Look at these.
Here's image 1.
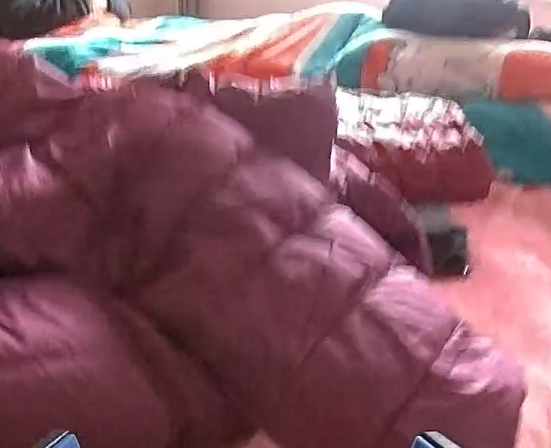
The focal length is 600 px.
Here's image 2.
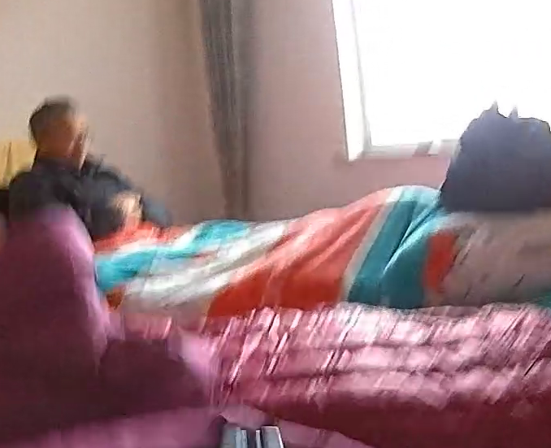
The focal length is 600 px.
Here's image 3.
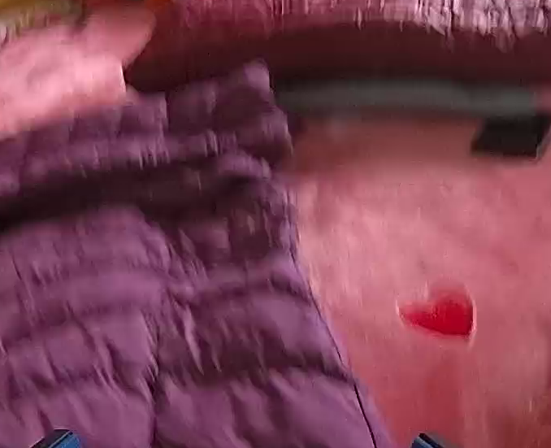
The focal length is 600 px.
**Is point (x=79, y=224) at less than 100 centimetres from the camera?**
Yes

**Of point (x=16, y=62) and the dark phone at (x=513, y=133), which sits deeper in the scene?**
Point (x=16, y=62)

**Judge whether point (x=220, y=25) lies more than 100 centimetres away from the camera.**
No

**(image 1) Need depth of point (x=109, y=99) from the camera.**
39 centimetres

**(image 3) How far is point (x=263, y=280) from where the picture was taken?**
35 centimetres

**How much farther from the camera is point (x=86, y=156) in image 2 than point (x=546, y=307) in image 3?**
140 centimetres

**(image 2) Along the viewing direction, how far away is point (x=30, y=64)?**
204 centimetres

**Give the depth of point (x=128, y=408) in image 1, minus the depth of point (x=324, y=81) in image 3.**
-30 centimetres

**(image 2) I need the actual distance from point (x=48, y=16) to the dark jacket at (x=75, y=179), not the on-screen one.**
90 centimetres

